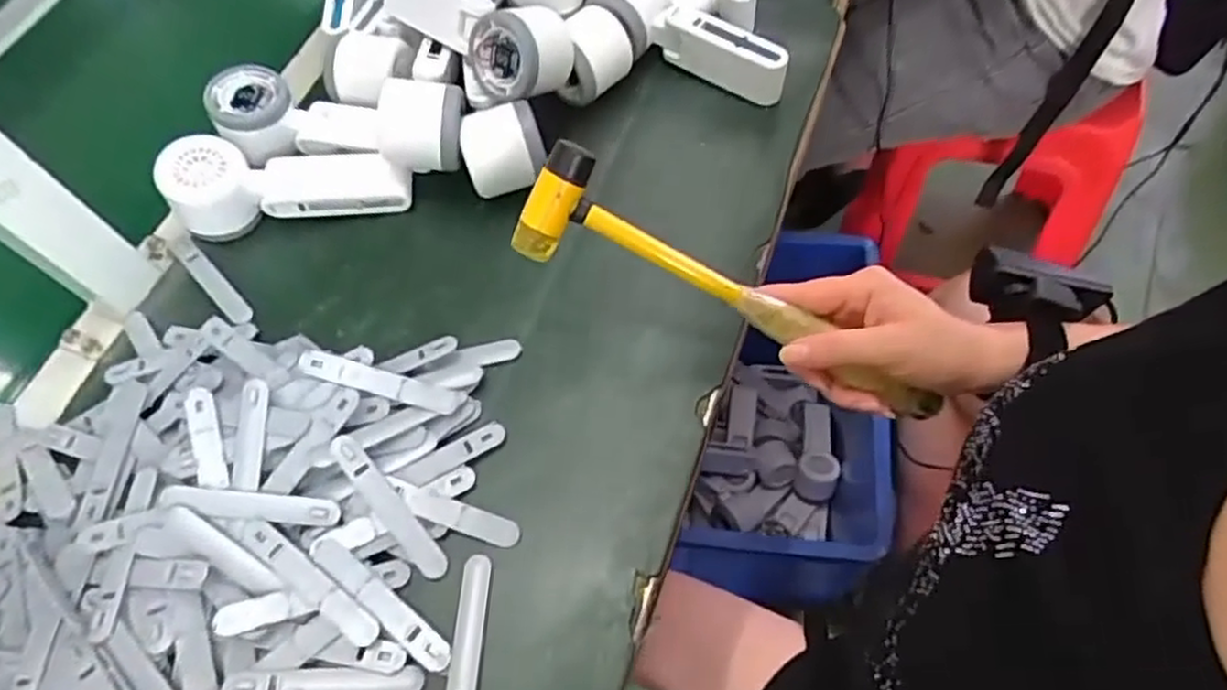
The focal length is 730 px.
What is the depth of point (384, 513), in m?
0.391
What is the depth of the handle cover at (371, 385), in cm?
43.1
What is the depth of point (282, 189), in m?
0.492
